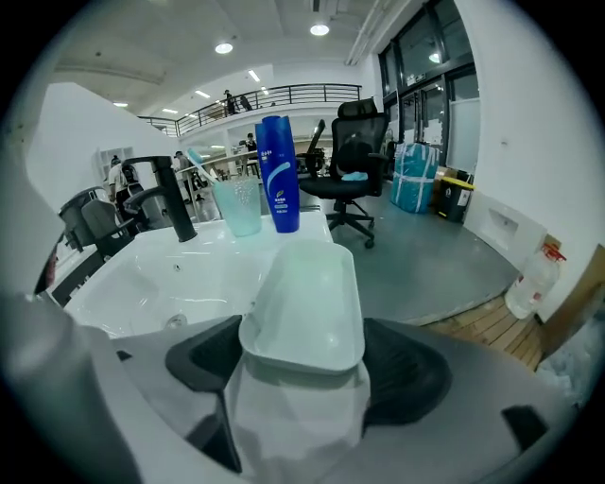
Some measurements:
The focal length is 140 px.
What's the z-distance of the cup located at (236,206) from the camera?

20.6cm

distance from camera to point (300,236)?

22.9cm

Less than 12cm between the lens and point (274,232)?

nope

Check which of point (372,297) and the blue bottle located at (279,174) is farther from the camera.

point (372,297)

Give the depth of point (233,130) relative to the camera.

390.2cm

